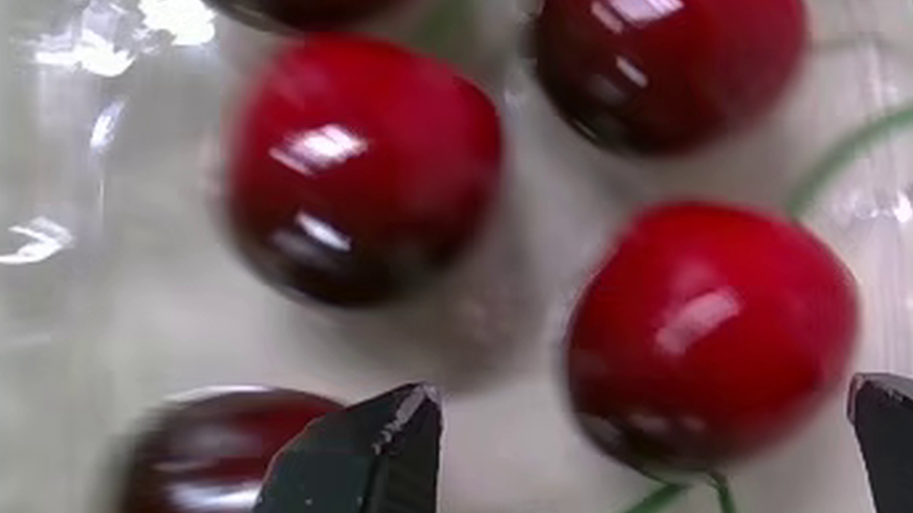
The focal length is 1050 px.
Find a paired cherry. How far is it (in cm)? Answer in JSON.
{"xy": [361, 162], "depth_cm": 10.6}
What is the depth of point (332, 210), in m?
0.107
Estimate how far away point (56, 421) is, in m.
0.123
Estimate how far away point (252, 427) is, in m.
0.114
